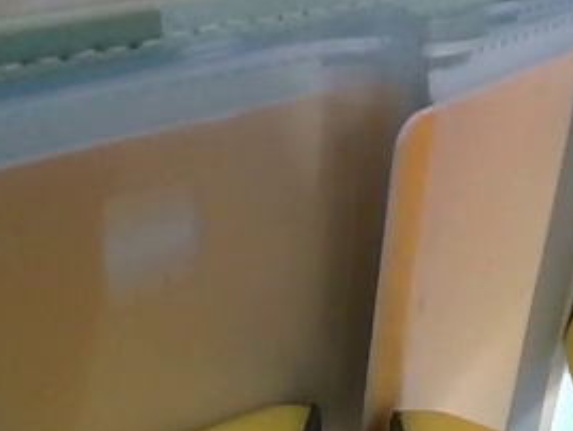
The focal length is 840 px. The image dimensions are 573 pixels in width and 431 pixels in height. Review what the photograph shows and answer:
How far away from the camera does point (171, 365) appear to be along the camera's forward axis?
0.081 metres

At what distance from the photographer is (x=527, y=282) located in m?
0.114

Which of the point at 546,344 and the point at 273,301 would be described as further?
the point at 546,344

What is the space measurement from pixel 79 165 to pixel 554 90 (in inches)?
2.35

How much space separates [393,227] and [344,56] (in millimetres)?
19

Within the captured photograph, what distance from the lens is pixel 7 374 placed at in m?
0.072

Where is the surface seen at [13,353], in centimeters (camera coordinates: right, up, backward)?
(-2.2, -1.1, -7.1)

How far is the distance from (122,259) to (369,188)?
0.092ft

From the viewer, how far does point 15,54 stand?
0.068 metres

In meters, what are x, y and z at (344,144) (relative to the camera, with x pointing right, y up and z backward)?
(0.006, 0.007, -0.085)

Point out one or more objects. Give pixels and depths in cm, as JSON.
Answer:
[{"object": "tan credit card", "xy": [503, 156], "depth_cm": 9.9}, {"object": "pocket leaf", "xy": [482, 242], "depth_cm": 10.2}]

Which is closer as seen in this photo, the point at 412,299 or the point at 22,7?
the point at 22,7

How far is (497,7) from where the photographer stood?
3.69 inches

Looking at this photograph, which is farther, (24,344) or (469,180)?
(469,180)

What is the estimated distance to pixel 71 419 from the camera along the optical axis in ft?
0.252

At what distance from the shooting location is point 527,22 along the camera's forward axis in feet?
0.310

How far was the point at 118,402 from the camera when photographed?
79 mm
